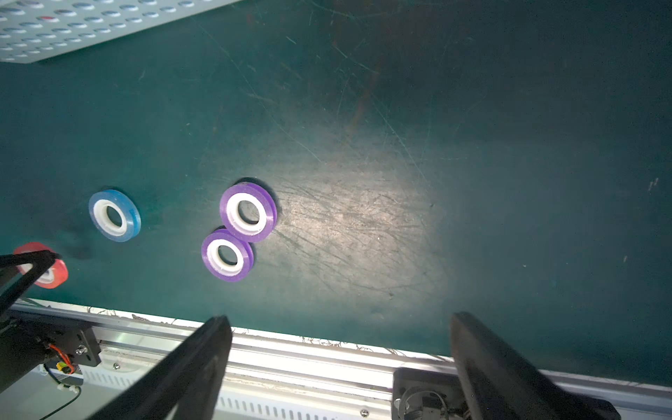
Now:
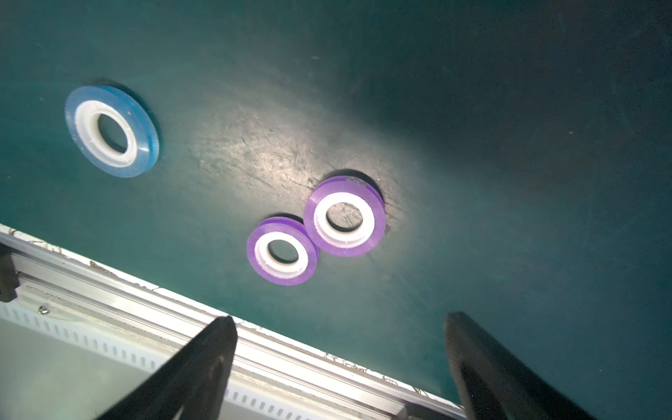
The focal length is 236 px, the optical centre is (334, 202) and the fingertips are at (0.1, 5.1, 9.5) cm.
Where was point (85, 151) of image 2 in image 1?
[104, 232]
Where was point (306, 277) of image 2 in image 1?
[247, 268]
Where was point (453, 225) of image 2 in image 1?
[318, 187]
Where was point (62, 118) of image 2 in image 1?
[89, 217]
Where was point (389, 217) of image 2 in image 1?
[276, 200]
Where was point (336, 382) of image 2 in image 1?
[323, 366]
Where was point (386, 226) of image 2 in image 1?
[277, 207]
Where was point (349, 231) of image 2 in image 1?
[257, 221]
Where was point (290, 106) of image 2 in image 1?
[190, 158]
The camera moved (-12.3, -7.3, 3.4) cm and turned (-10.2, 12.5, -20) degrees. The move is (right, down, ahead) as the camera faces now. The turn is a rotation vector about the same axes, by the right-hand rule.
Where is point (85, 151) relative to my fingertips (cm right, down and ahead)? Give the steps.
Match in image 1: (104, 232)
Lens distortion: small
Without the rotation = (104, 232) rotated by (10.2, -12.5, 20) degrees = (-22, 74)
Shift in x = -22 - 85 = -107 px
Pixels from centre = -22 - 334 = -356 px
Depth = (focal length × move right - pixels from centre × move ahead) / shift = (236 × (-12.3) - (-356) × 3.4) / (-107) = (-2902.8 - (-1210.4)) / (-107) = -1692.4 / (-107) = 15.8 cm
Right of the camera ≈ -16.8 cm
Down from the camera ≈ -3.2 cm
From the fingertips = (right, down, depth) - fingertips = (-16.8, -3.2, 15.8) - (0.1, 5.1, 9.5) = (-16.9, -8.3, 6.3) cm
Is that point where the fingertips would close? no
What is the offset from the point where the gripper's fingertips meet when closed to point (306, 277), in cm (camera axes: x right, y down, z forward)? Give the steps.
Match in image 1: (247, 268)
Lens distortion: small
Without the rotation = (247, 268) rotated by (10.2, -12.5, 20) degrees = (174, 184)
Shift in x = 174 - 306 = -132 px
Pixels from centre = 174 - 334 = -160 px
Depth = (focal length × move right - pixels from centre × move ahead) / shift = (236 × (-12.3) - (-160) × 3.4) / (-132) = (-2902.8 - (-544)) / (-132) = -2358.8 / (-132) = 17.9 cm
Right of the camera ≈ -2.2 cm
Down from the camera ≈ 5.3 cm
From the fingertips = (right, down, depth) - fingertips = (-2.2, 5.3, 17.9) - (0.1, 5.1, 9.5) = (-2.3, 0.2, 8.4) cm
Is that point where the fingertips would close? no
